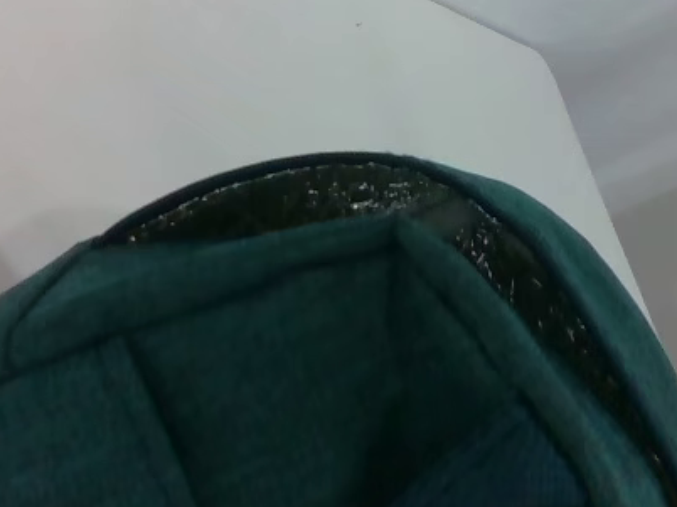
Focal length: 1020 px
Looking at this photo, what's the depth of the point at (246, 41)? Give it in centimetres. 50.4cm
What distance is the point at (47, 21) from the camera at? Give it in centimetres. 39.4cm
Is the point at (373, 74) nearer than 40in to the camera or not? Yes
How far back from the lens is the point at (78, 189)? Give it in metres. 0.376m
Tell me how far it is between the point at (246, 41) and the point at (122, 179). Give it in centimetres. 13.6cm
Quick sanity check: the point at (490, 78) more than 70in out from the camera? No
